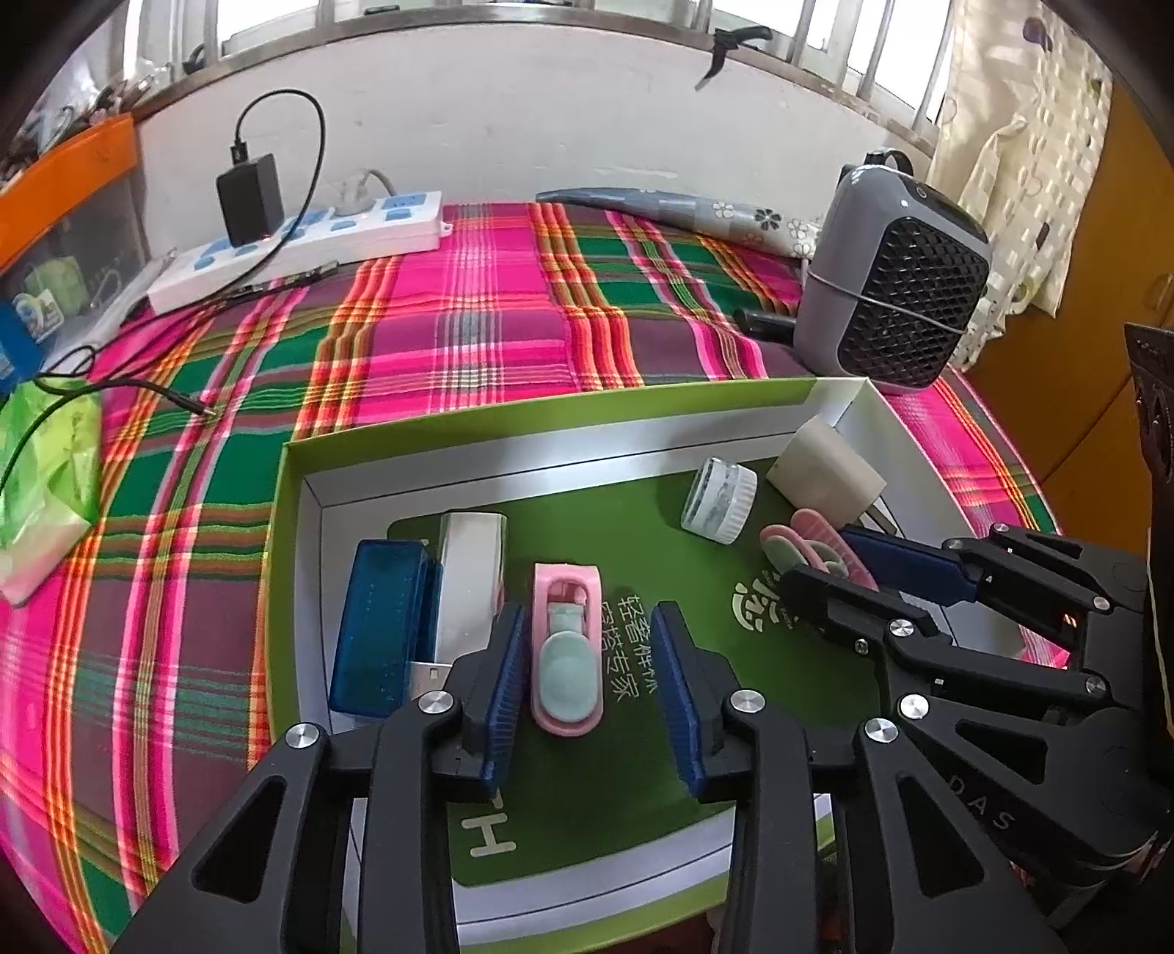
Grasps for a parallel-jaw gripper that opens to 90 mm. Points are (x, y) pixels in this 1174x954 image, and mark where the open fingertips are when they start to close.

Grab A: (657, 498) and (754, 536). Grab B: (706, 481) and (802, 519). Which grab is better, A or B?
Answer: A

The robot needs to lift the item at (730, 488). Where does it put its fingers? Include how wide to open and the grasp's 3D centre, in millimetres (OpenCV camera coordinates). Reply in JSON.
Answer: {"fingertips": [[651, 500], [759, 539]], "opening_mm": 42, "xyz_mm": [43, 7, 155]}

